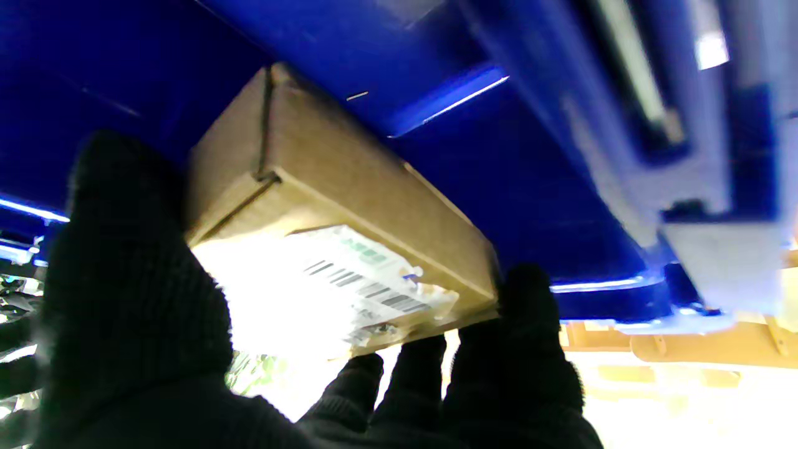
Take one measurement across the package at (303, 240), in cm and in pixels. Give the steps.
True span ≈ 9.7 cm
Edge pixels: (194, 147), (418, 338)
Apparent span = √((418 − 194)² + (338 − 147)²) = 294 px
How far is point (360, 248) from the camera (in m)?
0.084
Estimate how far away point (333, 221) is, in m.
0.076
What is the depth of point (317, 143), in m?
0.076
